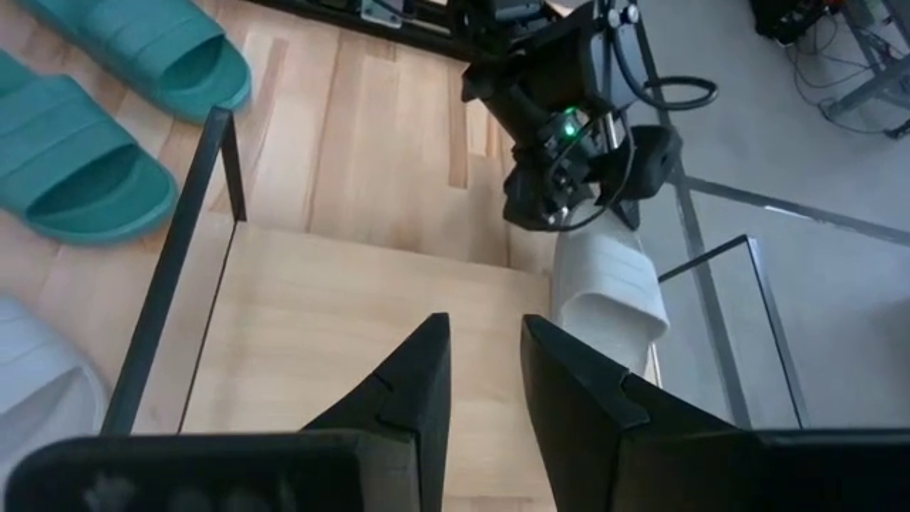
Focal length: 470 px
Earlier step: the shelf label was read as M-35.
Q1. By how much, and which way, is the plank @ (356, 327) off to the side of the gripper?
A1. 0.088 meters left

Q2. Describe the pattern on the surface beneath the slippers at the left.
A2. Wood grain in mixed-tone strips

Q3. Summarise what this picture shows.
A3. A gripper's black jaws reach over a wooden surface with a pale board and a black metal frame, with green and white slippers around it and another robotic gripper holding a white slipper.

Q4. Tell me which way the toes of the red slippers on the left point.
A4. Those slippers are green, not red; their toes point toward the lower right.

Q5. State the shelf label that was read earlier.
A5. M-35

